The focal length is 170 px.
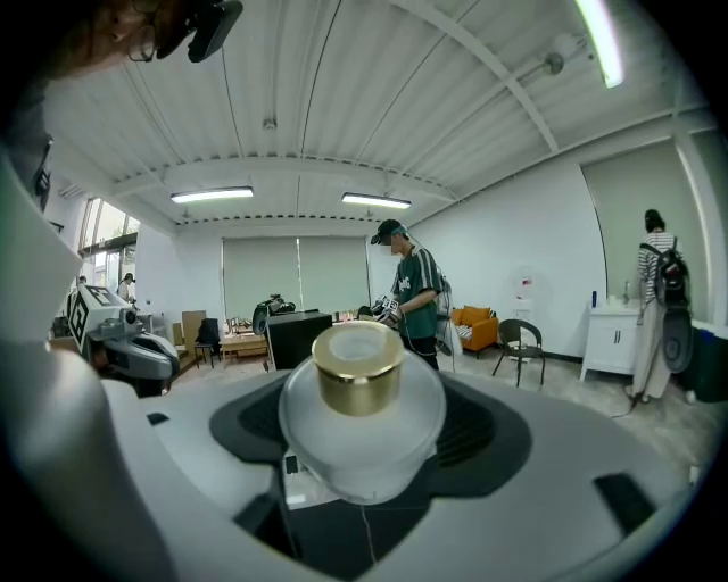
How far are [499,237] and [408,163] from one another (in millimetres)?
1792

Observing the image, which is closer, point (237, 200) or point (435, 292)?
point (435, 292)

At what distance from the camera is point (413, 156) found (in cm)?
187.6

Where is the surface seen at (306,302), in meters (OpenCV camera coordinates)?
(-1.342, 0.313, 3.880)

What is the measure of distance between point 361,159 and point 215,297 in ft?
12.545

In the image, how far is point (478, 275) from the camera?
268.9cm

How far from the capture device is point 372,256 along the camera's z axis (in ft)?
14.280

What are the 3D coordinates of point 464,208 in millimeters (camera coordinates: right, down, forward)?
(1865, -1506, 2754)

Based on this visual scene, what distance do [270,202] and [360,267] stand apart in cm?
251.0

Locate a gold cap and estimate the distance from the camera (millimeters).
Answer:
(360, 391), 58 millimeters

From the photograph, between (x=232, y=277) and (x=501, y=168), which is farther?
(x=232, y=277)

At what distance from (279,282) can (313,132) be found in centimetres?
305.6

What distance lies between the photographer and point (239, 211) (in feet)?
9.159

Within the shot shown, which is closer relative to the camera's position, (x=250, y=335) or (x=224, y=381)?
(x=224, y=381)

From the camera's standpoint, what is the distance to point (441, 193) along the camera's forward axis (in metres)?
2.618

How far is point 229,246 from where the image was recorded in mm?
3203

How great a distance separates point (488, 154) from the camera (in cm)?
165.4

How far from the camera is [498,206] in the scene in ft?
7.072
